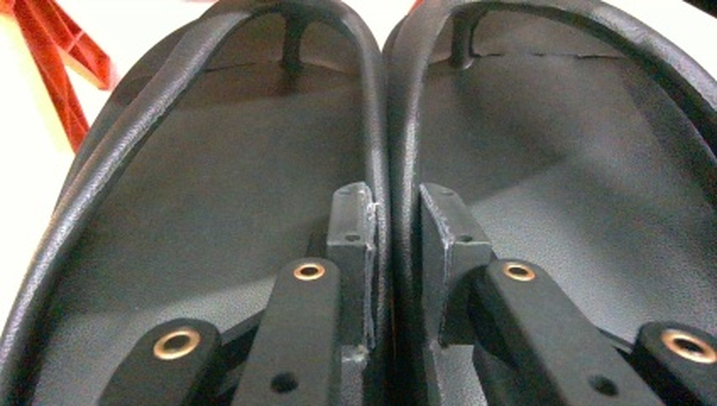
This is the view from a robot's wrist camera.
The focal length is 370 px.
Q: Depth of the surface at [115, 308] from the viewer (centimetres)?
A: 12.6cm
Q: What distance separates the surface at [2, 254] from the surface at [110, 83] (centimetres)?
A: 12.6cm
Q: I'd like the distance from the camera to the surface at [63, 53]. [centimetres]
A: 19.3cm
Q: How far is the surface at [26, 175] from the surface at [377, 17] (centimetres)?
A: 26.7cm
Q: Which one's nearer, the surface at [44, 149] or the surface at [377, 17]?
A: The surface at [44, 149]
